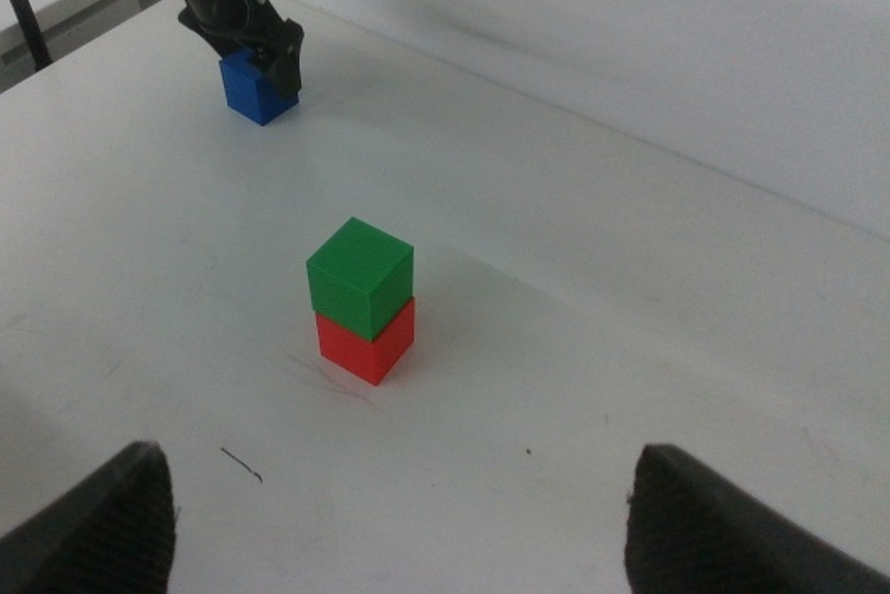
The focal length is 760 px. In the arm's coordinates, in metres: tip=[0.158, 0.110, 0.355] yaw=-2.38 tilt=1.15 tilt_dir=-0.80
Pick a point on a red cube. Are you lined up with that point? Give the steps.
Red cube: pixel (365, 344)
Where the gripper would land if lowered straight down: below the picture
Error right in the picture ≈ -0.011 m
Error up in the picture ≈ 0.281 m
Picture right, in the arm's axes = (cos(yaw), sin(yaw)) = (cos(-2.38), sin(-2.38)) = (-0.724, -0.690)
Picture up, in the arm's axes = (-sin(yaw), cos(yaw)) = (0.690, -0.724)
Move = error right * picture right + error up * picture up = -0.011 * (-0.724, -0.690) + 0.281 * (0.690, -0.724) = (0.202, -0.196) m
New position = tip + move = (0.158, 0.110) + (0.202, -0.196) = (0.360, -0.086) m
Distance to move = sqrt(0.202^2 + (-0.196)^2) = 0.281 m
Lined up (within 0.02 m)? 0.281 >= 0.02, so no
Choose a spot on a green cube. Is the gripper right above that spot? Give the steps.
Green cube: pixel (360, 276)
Where the gripper would land if lowered straight down: below the picture
Error right in the picture ≈ -0.013 m
Error up in the picture ≈ 0.285 m
Picture right, in the arm's axes = (cos(yaw), sin(yaw)) = (cos(-2.38), sin(-2.38)) = (-0.724, -0.690)
Picture up, in the arm's axes = (-sin(yaw), cos(yaw)) = (0.690, -0.724)
Move = error right * picture right + error up * picture up = -0.013 * (-0.724, -0.690) + 0.285 * (0.690, -0.724) = (0.206, -0.197) m
New position = tip + move = (0.158, 0.110) + (0.206, -0.197) = (0.364, -0.087) m
Distance to move = sqrt(0.206^2 + (-0.197)^2) = 0.285 m
Lined up (within 0.02 m)? 0.285 >= 0.02, so no
